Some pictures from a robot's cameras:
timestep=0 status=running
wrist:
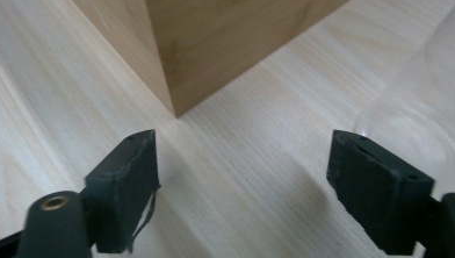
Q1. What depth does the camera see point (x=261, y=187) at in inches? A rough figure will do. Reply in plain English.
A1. Roughly 4 inches.

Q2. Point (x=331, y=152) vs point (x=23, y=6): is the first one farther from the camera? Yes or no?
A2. no

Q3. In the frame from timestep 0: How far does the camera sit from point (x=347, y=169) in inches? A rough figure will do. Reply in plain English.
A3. About 3 inches from the camera.

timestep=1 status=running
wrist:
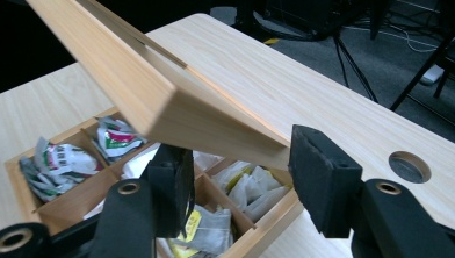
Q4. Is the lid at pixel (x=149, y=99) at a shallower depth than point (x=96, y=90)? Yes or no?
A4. yes

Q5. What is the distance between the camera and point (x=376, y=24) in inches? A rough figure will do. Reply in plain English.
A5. 57 inches or so.

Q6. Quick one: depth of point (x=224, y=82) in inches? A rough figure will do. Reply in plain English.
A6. Estimated at 18 inches.

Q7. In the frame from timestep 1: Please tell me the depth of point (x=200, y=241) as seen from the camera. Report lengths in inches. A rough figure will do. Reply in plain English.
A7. Roughly 9 inches.

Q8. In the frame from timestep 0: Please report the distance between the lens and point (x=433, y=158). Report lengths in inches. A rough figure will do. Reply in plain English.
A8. Around 5 inches.

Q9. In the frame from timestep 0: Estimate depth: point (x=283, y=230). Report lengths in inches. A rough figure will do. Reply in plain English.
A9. It's 4 inches away.

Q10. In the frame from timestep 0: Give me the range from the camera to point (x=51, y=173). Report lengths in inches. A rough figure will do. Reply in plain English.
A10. About 4 inches.

